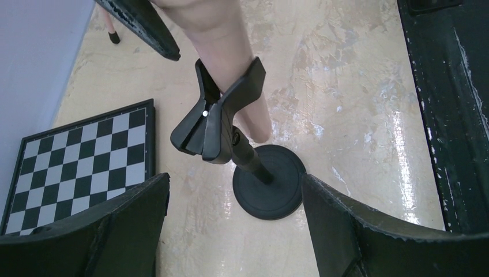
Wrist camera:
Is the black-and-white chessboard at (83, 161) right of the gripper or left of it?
Left
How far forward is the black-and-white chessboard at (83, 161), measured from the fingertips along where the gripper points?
7.6 inches
